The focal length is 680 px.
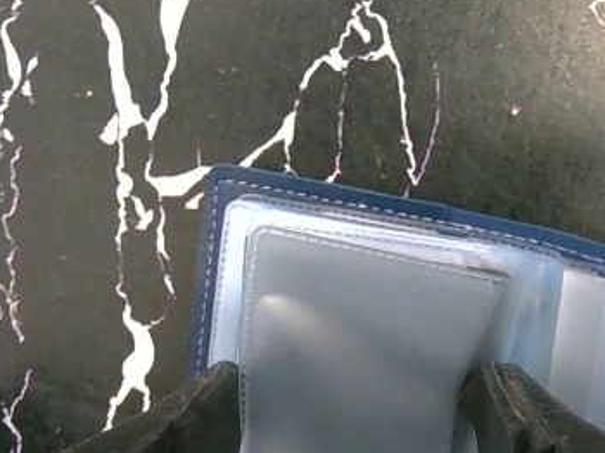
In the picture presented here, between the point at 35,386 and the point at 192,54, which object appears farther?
the point at 35,386

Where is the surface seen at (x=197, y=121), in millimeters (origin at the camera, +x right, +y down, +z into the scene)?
(-24, -25, 171)

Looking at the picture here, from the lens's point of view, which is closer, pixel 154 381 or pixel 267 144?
pixel 267 144

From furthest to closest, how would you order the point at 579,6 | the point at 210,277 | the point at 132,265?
the point at 132,265 > the point at 210,277 > the point at 579,6

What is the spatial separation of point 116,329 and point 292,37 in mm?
90

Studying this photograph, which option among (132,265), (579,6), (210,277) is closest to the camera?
(579,6)

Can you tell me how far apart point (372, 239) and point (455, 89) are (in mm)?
38

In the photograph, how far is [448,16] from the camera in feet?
0.47

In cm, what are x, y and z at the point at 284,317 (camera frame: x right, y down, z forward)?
(-0.4, 1.9, 14.1)

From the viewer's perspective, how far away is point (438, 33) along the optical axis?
0.15 m

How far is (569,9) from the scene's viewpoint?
5.32 inches

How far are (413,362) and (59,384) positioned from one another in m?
0.11

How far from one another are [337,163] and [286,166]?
0.51 inches

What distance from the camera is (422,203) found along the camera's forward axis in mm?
151

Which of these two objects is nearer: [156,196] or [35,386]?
[156,196]

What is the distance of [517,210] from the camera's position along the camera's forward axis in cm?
14.3

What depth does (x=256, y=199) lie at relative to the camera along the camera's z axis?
151 millimetres

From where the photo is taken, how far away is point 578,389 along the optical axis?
0.13 meters

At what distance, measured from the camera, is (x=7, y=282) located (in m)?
0.20

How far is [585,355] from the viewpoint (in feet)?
0.42

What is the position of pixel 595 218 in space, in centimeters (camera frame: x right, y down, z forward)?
(6.1, -0.2, 13.7)

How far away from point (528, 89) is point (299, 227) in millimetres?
55

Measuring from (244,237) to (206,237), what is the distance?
3.3 centimetres
